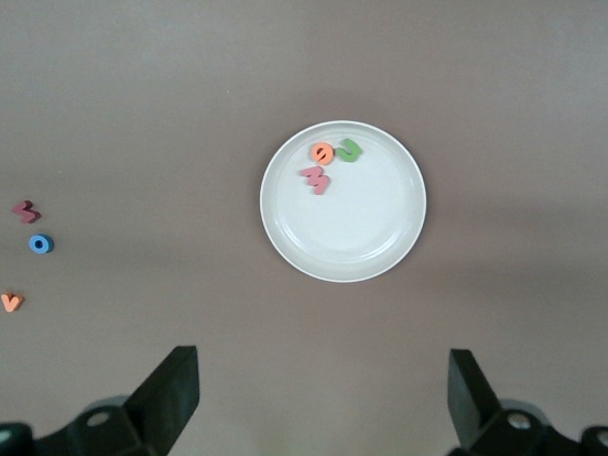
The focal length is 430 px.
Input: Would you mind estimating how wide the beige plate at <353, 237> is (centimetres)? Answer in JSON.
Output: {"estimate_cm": 19.9}
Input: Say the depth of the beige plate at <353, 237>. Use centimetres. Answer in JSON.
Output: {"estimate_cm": 54.2}
